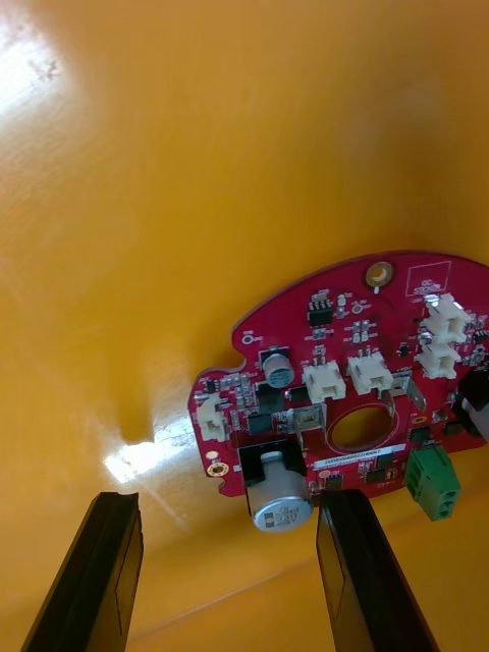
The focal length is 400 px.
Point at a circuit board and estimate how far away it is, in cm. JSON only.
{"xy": [311, 357], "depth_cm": 9.4}
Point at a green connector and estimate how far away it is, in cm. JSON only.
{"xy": [432, 479], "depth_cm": 11.4}
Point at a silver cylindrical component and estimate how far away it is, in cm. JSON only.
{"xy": [282, 499], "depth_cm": 9.8}
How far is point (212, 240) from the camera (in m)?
0.093
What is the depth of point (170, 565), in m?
0.137
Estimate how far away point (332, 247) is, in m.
0.096
